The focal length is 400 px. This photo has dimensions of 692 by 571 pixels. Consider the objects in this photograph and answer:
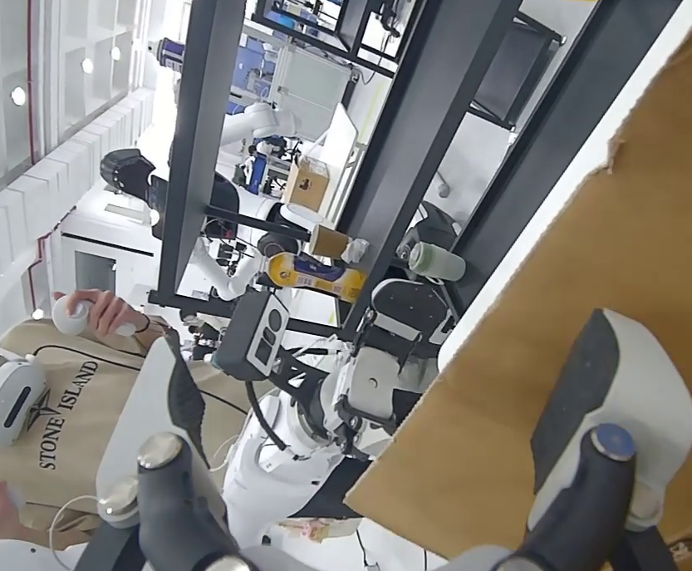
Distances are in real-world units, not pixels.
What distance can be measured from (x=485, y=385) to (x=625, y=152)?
0.080 metres

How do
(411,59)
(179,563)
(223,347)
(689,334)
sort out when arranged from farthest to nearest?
(411,59) → (223,347) → (689,334) → (179,563)

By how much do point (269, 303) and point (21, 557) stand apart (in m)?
0.390

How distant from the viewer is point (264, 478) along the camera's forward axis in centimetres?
44.2

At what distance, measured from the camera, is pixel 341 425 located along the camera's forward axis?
30.6cm

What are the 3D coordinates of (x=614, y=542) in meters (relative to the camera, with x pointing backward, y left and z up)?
(-0.059, -0.043, -0.042)

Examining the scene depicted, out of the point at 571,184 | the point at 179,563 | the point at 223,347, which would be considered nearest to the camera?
the point at 179,563

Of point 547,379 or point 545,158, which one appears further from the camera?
point 545,158

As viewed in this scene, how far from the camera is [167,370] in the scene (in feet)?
0.341

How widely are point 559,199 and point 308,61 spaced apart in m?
2.950

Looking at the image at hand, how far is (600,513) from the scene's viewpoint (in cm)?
6.0

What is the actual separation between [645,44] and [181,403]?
3.001 ft

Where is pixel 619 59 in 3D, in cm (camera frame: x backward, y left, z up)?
(-68.8, -51.8, 43.3)

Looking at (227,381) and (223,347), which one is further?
(227,381)

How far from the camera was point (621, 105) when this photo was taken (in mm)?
396

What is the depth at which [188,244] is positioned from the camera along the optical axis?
73.2 cm

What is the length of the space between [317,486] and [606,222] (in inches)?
17.43

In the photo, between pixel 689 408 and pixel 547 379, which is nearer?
pixel 689 408

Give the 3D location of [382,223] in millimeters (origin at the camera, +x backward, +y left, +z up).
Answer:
(-693, -62, 101)

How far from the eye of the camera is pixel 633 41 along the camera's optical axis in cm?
66.2

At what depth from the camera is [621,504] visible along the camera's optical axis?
6.1 centimetres

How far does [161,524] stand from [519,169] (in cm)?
100.0

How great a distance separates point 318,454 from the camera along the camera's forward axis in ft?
1.308
